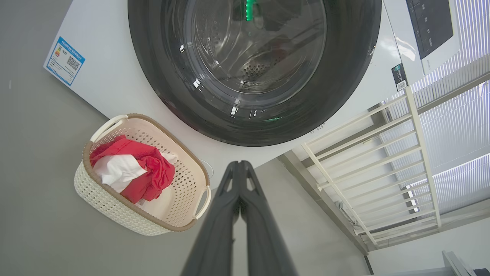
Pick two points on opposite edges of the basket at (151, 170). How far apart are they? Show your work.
True span ≈ 24.2 cm
Edge pixels: (111, 218), (177, 140)
Span in pixels = √((177 - 111)² + (218 - 140)²) = 102 px
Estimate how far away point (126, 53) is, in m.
0.419
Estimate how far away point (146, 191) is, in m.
0.443
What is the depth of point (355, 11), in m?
0.321
